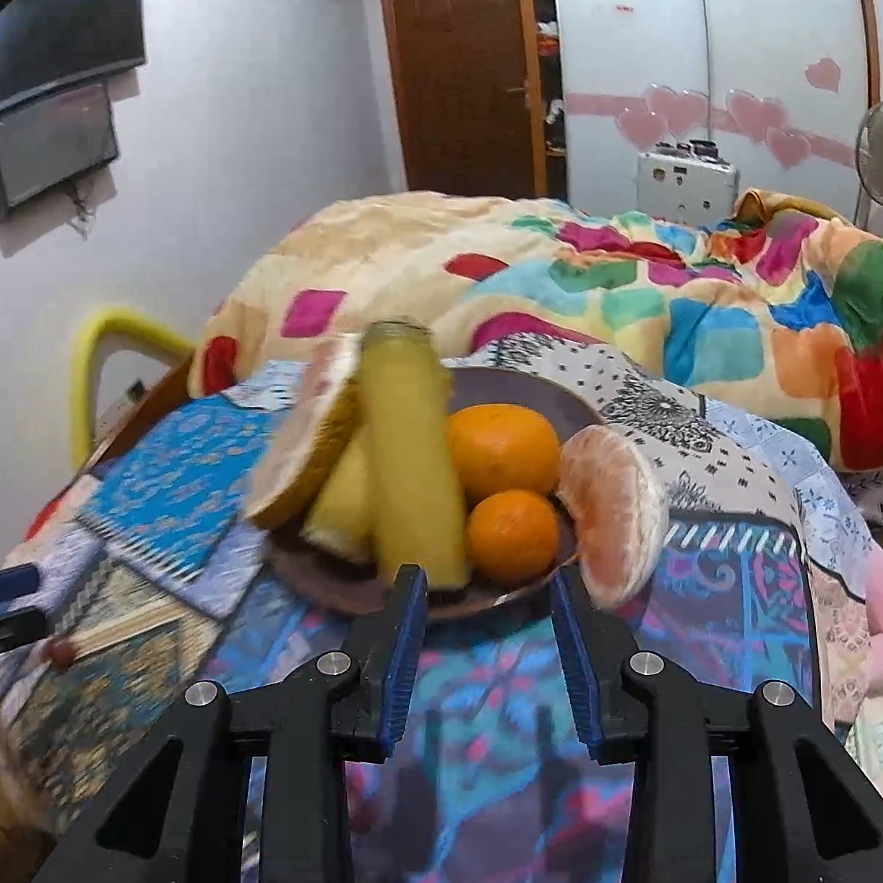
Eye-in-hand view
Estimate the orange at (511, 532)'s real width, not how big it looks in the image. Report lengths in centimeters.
Approximately 3.5 centimeters.

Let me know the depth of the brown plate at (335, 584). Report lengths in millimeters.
189 millimeters, roughly.

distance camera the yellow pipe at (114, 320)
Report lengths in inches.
Depth: 34.8 inches.

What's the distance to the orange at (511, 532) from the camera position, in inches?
I'd say 6.7 inches.

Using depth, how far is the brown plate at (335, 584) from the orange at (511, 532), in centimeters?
Around 8.5 centimeters.

